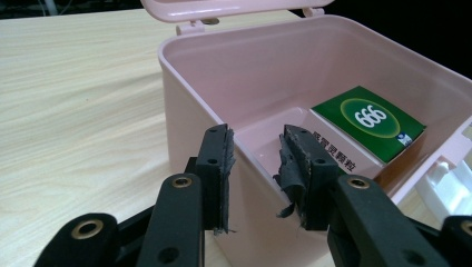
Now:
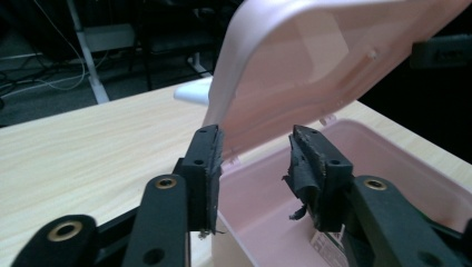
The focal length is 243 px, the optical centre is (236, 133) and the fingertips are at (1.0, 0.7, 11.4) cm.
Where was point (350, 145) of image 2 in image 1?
[336, 50]
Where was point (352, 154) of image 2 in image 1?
[338, 59]
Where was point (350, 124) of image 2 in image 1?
[337, 21]
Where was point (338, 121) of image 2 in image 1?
[325, 17]
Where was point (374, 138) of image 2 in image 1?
[364, 35]
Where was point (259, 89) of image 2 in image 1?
out of view
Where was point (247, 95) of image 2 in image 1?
out of view
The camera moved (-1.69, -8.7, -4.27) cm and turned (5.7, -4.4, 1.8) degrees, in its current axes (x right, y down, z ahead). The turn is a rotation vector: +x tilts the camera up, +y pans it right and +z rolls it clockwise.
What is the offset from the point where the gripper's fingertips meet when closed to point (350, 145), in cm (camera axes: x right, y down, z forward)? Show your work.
Match in image 1: (336, 50)
Lens distortion: small
With the camera's turn undone = (336, 50) rotated by (-5.7, 4.4, -1.8) degrees = (353, 70)
Shift in y = 70 − 145 = -75 px
Pixels from centre = 70 − 133 = -63 px
Depth = (focal length × move down − pixels from centre × move ahead) / shift = (243 × (-8.7) − (-63) × (-4.27)) / (-75) = (-2114.1 − 269.01) / (-75) = -2383.11 / (-75) = 31.8 cm
Right of the camera = (x − centre x) × depth / focal length = (350 − 236) × 31.8 / 243 = 14.9 cm
Down from the camera = (y − centre y) × depth / focal length = (145 − 133) × 31.8 / 243 = 1.6 cm
From the fingertips = (right, down, depth) − fingertips = (14.9, 1.6, 31.8) − (1.0, 0.7, 11.4) = (13.9, 0.9, 20.4) cm
Would closing now pinch that exact spot? no
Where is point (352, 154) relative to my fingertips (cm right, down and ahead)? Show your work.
Match in image 1: (338, 59)
Lens distortion: small
With the camera's turn undone = (338, 59) rotated by (-5.7, 4.4, -1.8) degrees = (356, 79)
Shift in y = 79 − 154 = -75 px
Pixels from centre = 79 − 133 = -54 px
Depth = (focal length × move down − pixels from centre × move ahead) / shift = (243 × (-8.7) − (-54) × (-4.27)) / (-75) = (-2114.1 − 230.58) / (-75) = -2344.68 / (-75) = 31.3 cm
Right of the camera ≈ 15.1 cm
Down from the camera ≈ 2.6 cm
From the fingertips = (right, down, depth) − fingertips = (15.1, 2.6, 31.3) − (1.0, 0.7, 11.4) = (14.1, 1.9, 19.9) cm
Would closing now pinch that exact spot? no
